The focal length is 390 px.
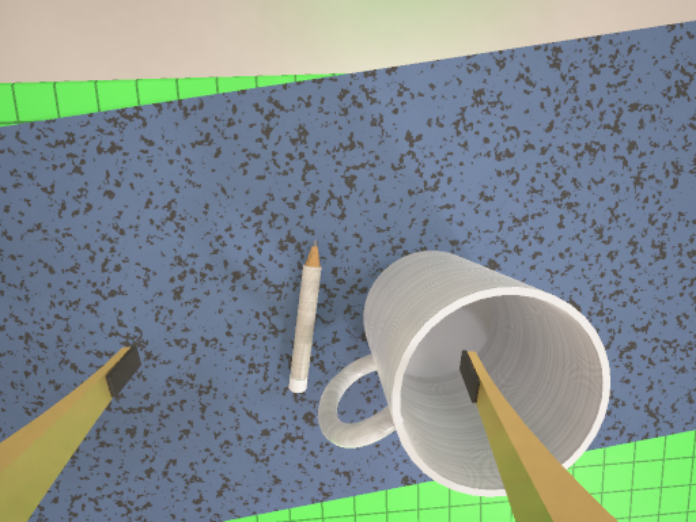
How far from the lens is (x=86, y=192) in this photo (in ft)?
0.759

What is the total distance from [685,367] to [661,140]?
0.158 metres

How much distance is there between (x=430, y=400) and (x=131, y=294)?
19.2 centimetres

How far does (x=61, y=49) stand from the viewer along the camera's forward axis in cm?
85.0

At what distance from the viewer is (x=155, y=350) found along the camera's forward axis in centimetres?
24.8

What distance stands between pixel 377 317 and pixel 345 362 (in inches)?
2.57

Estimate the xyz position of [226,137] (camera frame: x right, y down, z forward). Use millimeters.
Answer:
(-72, -73, 232)

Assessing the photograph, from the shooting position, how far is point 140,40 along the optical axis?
2.813 ft

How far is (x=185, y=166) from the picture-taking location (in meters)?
0.233

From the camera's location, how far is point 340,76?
0.230 metres

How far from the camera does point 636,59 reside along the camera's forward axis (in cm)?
24.0

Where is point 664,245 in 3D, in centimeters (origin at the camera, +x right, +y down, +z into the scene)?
(20.9, -1.0, 25.9)

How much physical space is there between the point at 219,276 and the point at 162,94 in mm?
111

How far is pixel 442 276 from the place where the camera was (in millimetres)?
179

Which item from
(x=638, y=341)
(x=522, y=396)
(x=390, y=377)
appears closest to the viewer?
(x=390, y=377)

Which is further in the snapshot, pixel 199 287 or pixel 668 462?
pixel 668 462

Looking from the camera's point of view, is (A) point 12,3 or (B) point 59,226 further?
(A) point 12,3

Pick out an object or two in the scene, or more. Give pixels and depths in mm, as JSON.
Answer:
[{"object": "marker", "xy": [305, 321], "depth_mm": 240}, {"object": "mug", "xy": [510, 345], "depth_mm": 228}]
